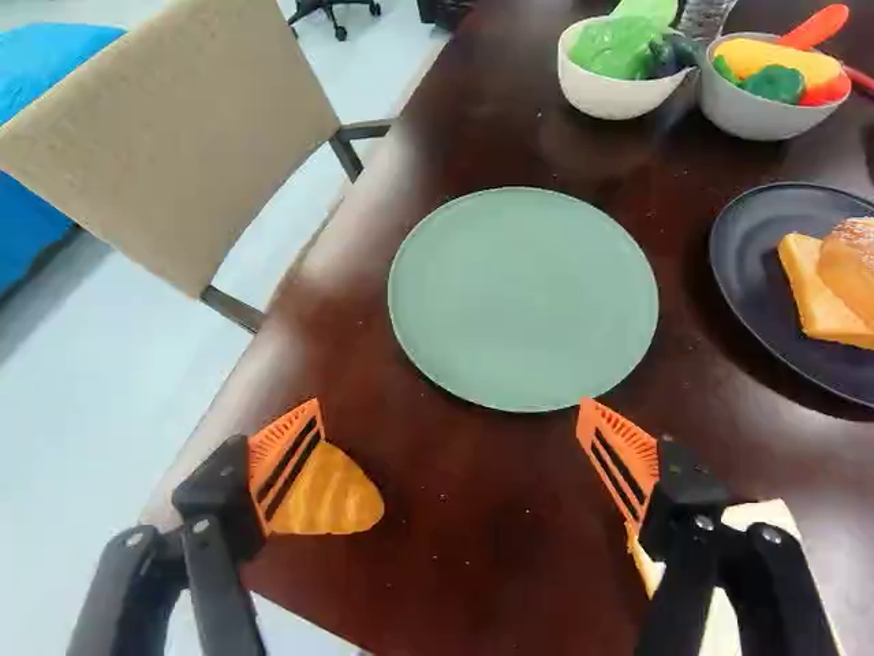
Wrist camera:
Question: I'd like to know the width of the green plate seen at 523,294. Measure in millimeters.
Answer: 255 mm wide.

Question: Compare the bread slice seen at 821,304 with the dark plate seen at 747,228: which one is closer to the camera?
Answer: Looks like the bread slice.

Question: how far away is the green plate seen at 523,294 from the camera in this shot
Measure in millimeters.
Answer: It's about 328 mm away.

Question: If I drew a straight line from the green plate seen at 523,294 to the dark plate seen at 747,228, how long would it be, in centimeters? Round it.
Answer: Roughly 25 cm.

